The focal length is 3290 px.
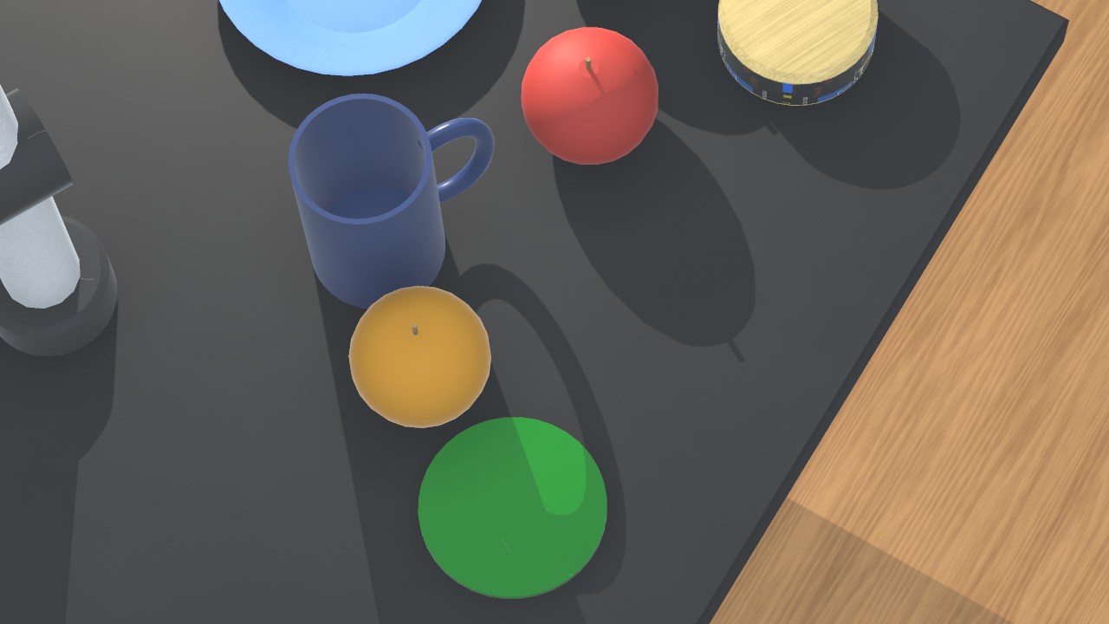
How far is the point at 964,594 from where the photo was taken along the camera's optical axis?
2.335 meters

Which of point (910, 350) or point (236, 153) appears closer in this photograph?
point (236, 153)

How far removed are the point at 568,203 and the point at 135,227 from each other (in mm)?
231

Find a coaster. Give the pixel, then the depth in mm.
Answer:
(512,508), 1681 mm

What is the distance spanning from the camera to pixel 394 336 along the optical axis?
1.652 meters

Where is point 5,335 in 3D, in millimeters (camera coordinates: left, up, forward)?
(285, -12, 1710)

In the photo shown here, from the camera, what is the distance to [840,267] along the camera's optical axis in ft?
5.674

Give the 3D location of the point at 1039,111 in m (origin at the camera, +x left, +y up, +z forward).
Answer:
(-0.364, 0.151, 2.474)

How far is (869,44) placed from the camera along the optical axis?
1743mm

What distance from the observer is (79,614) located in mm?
1671

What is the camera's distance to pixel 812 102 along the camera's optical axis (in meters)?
1.759

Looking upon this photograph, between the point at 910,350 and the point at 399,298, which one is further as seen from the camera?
the point at 910,350

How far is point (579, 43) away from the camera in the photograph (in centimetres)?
171.1

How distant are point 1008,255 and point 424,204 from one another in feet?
2.891

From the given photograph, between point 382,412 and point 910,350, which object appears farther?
point 910,350

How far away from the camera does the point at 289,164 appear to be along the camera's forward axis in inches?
64.46

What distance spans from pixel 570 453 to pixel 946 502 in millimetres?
727

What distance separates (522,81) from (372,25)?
0.343 ft
